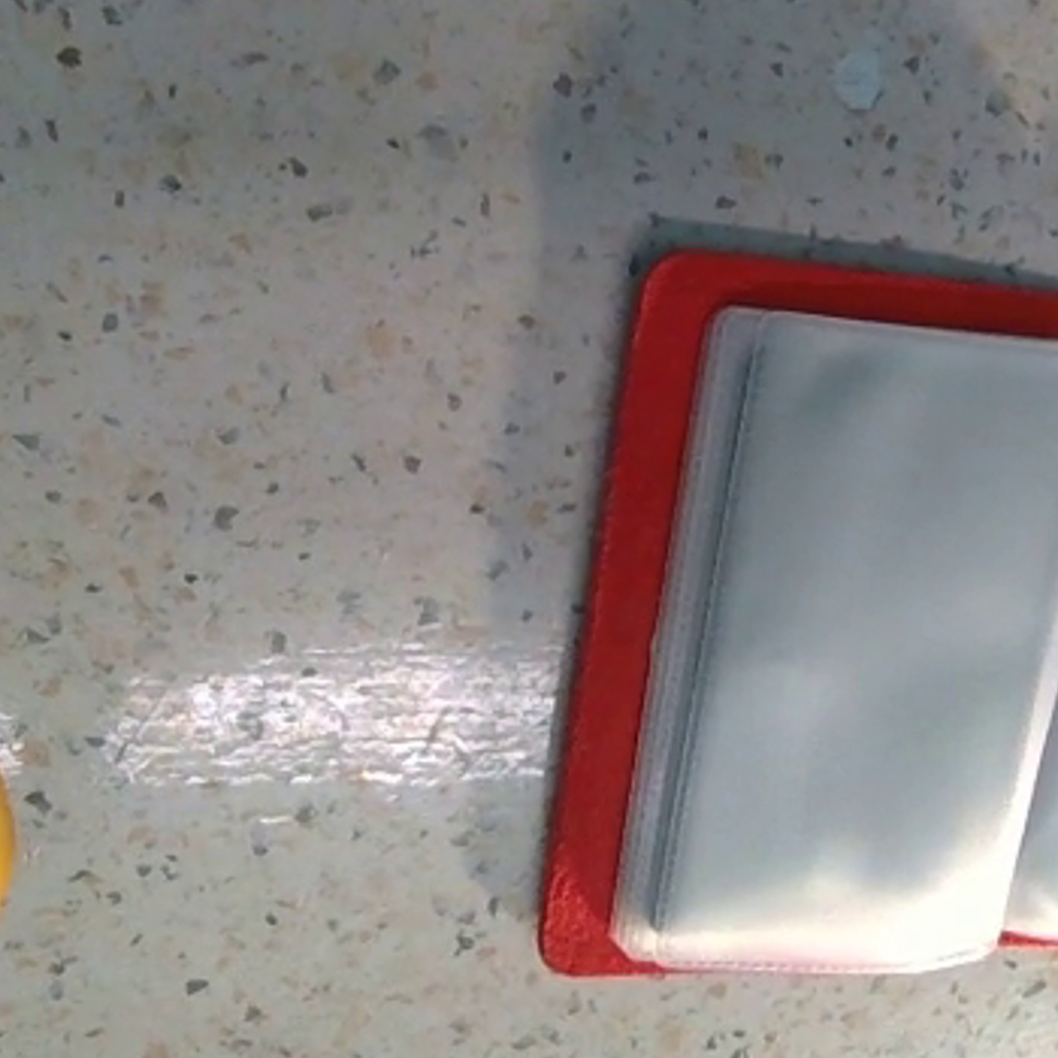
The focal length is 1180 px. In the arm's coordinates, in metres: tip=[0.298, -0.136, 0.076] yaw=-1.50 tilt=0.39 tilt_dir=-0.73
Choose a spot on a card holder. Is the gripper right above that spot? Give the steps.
Card holder: pixel (902, 618)
Going straight down, the gripper lands at: (446, 534)
Offset right in the picture ≈ 0.062 m
Offset up in the picture ≈ -0.013 m
Picture right, in the arm's axes = (cos(yaw), sin(yaw)) = (cos(-1.50), sin(-1.50)) = (0.071, -0.997)
Picture up, in the arm's axes = (-sin(yaw), cos(yaw)) = (0.997, 0.071)
Move = offset right · picture right + offset up · picture up = 0.062 · (0.071, -0.997) + (-0.013) · (0.997, 0.071) = (-0.009, -0.063) m
Goal = tip + move = (0.298, -0.136) + (-0.009, -0.063) = (0.289, -0.199) m
Length of the move = √((-0.009)² + (-0.063)²) = 0.064 m
Lined up (within 0.02 m)? 0.064 ≥ 0.02, so no
